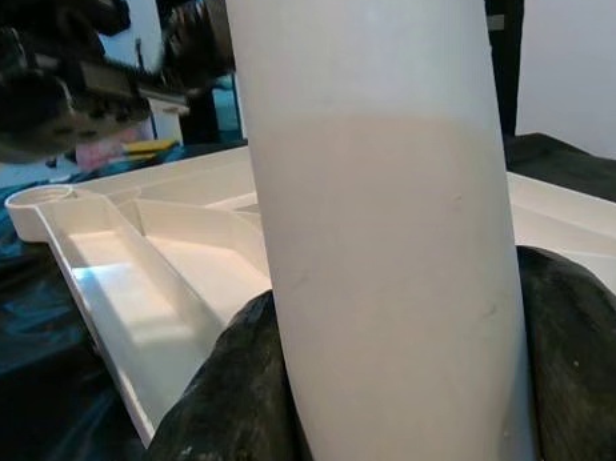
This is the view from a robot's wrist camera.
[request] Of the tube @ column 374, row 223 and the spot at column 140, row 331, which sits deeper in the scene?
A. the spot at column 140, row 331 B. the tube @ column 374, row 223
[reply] A.
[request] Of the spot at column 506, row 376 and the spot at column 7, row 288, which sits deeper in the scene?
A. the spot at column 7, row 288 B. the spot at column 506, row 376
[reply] A.
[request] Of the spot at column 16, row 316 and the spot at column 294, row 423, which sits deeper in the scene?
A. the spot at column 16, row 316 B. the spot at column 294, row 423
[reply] A.
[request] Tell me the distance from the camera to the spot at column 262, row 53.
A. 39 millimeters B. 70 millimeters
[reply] B.
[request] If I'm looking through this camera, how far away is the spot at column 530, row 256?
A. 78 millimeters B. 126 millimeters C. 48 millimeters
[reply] A.
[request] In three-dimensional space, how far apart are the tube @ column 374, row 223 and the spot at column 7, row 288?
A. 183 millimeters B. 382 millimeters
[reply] B.
